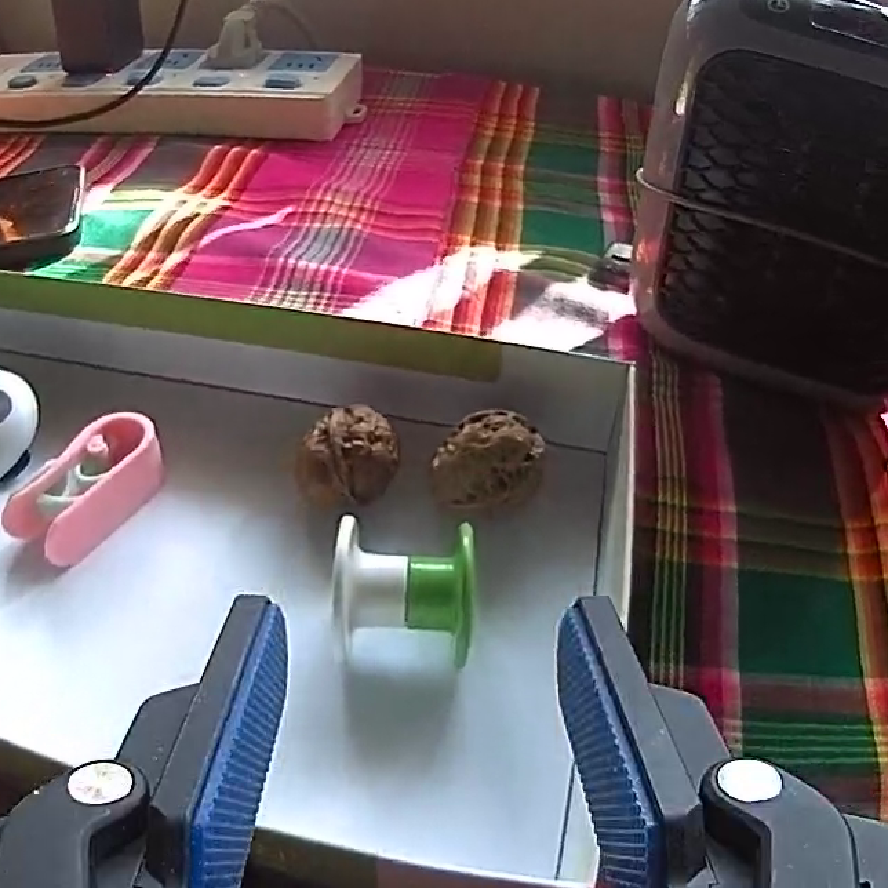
the walnut at x=486, y=468 depth from viewpoint	8.4 inches
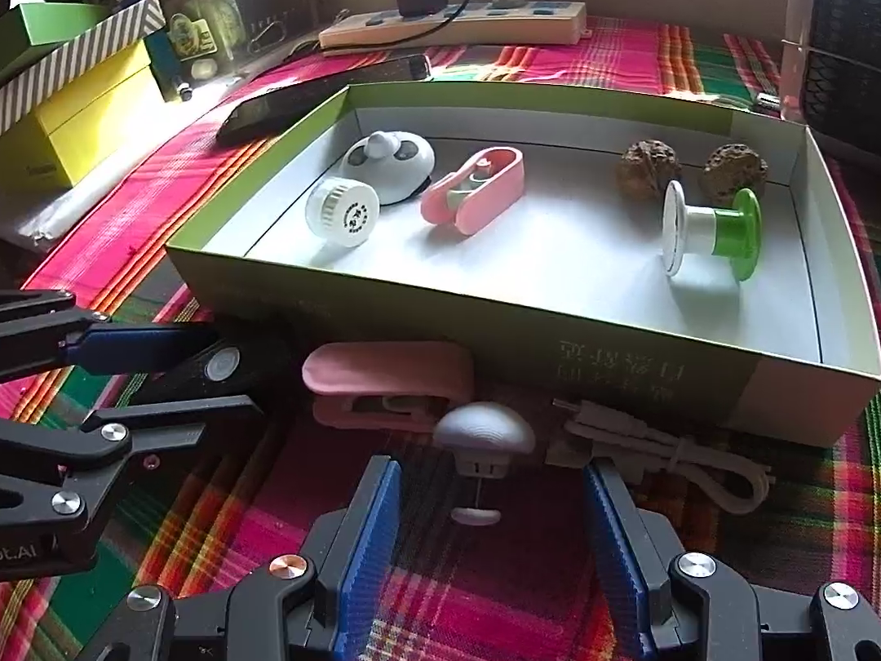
the remote at x=266, y=114 depth from viewpoint	12.0 inches
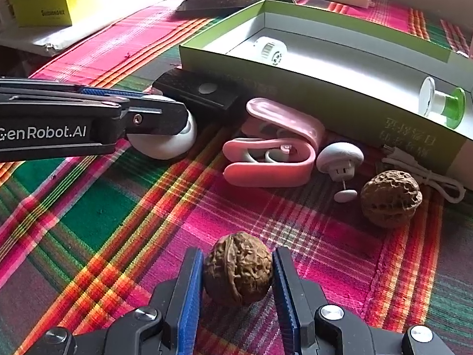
the walnut at x=237, y=268 depth from viewpoint	4.2 inches
